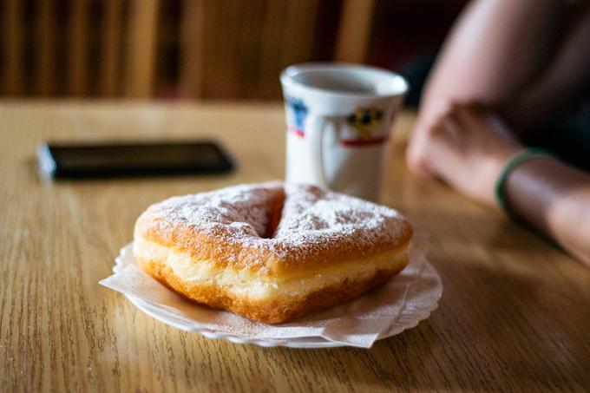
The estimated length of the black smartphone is 14cm.
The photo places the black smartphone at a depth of 71cm.
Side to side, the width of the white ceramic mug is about 9cm.
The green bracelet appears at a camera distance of 68cm.
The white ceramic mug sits 63cm from the camera.
